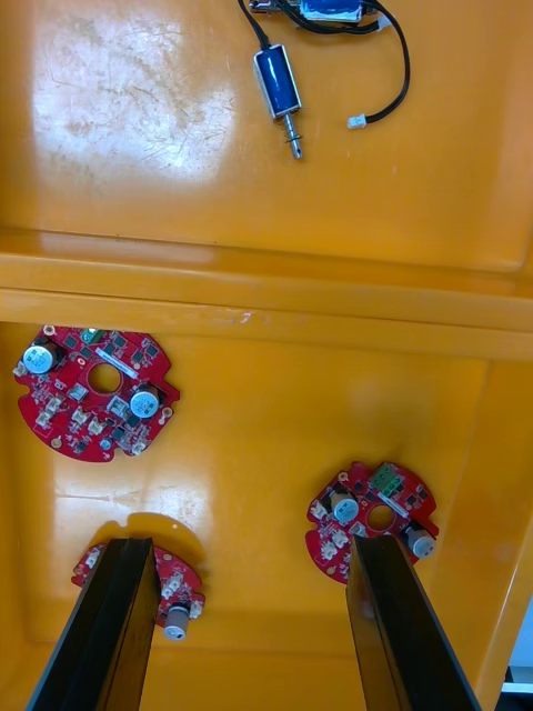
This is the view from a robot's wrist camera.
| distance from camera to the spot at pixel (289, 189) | 23.8 centimeters |
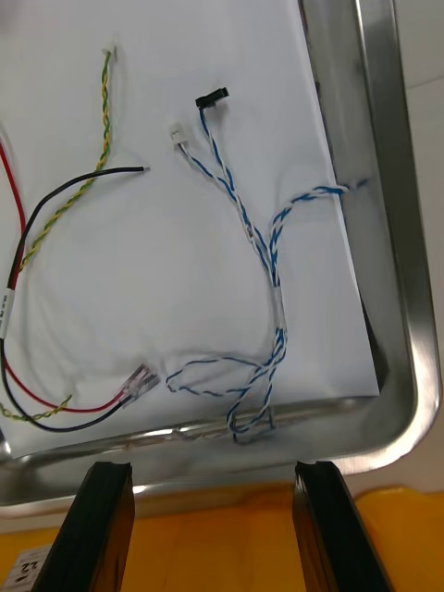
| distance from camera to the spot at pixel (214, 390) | 19.1 centimeters |
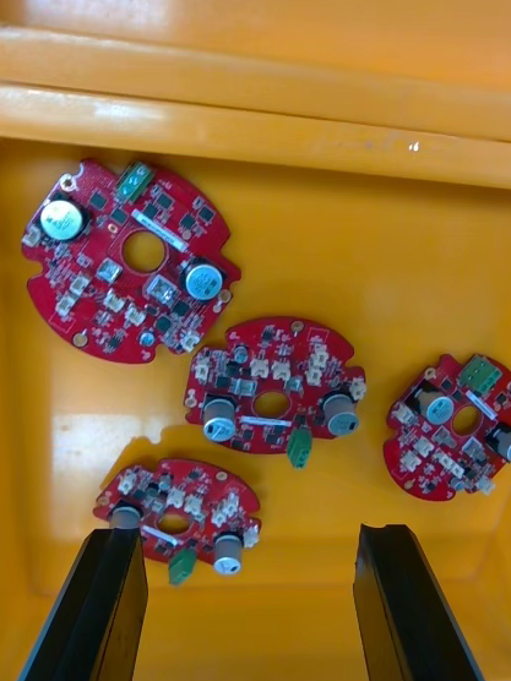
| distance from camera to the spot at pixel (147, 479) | 26.2 centimeters |
